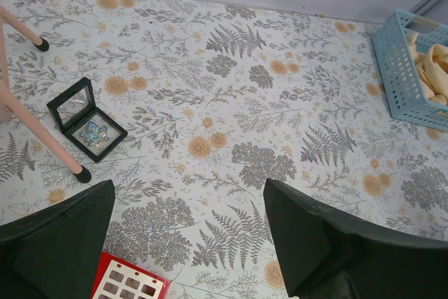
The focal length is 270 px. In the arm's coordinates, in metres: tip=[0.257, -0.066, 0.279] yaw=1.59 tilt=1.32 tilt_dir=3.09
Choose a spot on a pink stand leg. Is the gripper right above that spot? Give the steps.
Pink stand leg: at (22, 113)
Spot straight below the gripper: (142, 242)
Gap right in the picture ~ -0.145 m
Gap up in the picture ~ 0.105 m
Picture right, in the arm's axes = (cos(yaw), sin(yaw)) = (cos(1.59), sin(1.59)) = (-0.019, 1.000)
Picture up, in the arm's axes = (-sin(yaw), cos(yaw)) = (-1.000, -0.019)
Move = gap right * picture right + gap up * picture up = -0.145 * (-0.019, 1.000) + 0.105 * (-1.000, -0.019) = (-0.102, -0.147) m
Target = tip + move = (0.257, -0.066) + (-0.102, -0.147) = (0.155, -0.213) m
Distance to move = sqrt((-0.102)**2 + (-0.147)**2) = 0.179 m
Lined up (within 0.02 m)? 0.179 >= 0.02, so no
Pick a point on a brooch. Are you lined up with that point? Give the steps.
Brooch: at (94, 132)
Spot straight below the gripper: (142, 242)
Gap right in the picture ~ -0.089 m
Gap up in the picture ~ 0.160 m
Picture right, in the arm's axes = (cos(yaw), sin(yaw)) = (cos(1.59), sin(1.59)) = (-0.019, 1.000)
Picture up, in the arm's axes = (-sin(yaw), cos(yaw)) = (-1.000, -0.019)
Move = gap right * picture right + gap up * picture up = -0.089 * (-0.019, 1.000) + 0.160 * (-1.000, -0.019) = (-0.158, -0.092) m
Target = tip + move = (0.257, -0.066) + (-0.158, -0.092) = (0.099, -0.158) m
Distance to move = sqrt((-0.158)**2 + (-0.092)**2) = 0.183 m
Lined up (within 0.02 m)? 0.183 >= 0.02, so no
